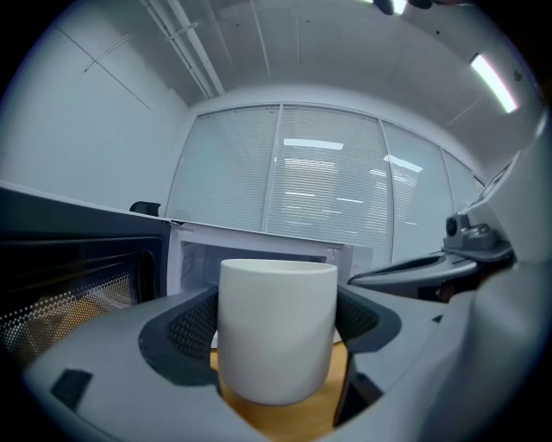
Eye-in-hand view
**Question:** Distance, the point at x=360, y=248 to the cup at pixel x=276, y=332? Measure in mm. Tell me briefly.
**Answer:** My estimate is 289 millimetres.

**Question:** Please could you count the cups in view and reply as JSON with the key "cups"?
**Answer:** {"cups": 1}

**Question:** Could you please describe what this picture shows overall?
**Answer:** A grey gripper holds a plain white cup in front of an open microwave, with a wooden surface visible below. Behind it are large window panels with blinds, and the room has pale walls and bright ceiling lights.

**Question:** Give the depth of the cup at pixel x=276, y=332 relative to the camera. Measure in mm. Tell me briefly.
**Answer:** It's roughly 48 millimetres from the lens.

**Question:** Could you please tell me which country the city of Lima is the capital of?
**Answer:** Peru

**Question:** depth of the point at x=268, y=206
Measure in mm. Tell me briefly.
**Answer:** Depth: 1061 millimetres.

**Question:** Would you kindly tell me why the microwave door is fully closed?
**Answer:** The microwave door is actually open, not closed.

